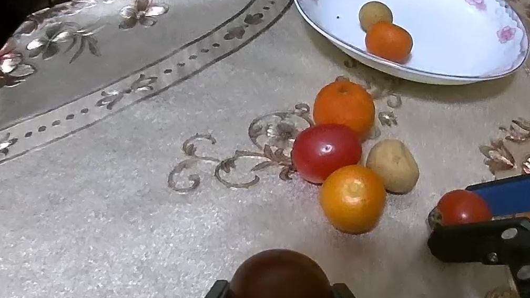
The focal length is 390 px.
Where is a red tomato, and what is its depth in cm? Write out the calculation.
Pixel: (323, 149)
Opposite edges: (295, 166), (355, 132)
Span in the image = √((355 - 295)² + (166 - 132)²) = 69 px
True span ≈ 3.5 cm
Distance from the camera = focal length · true span / span in the image = 390 · 3.5 / 69 = 19.8 cm
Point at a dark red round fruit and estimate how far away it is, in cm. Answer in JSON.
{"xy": [278, 296], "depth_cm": 12.6}
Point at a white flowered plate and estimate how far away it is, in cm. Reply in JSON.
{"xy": [468, 37], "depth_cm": 26.9}
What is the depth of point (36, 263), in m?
0.170
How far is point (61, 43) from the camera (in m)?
0.268
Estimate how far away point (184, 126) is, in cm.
22.3
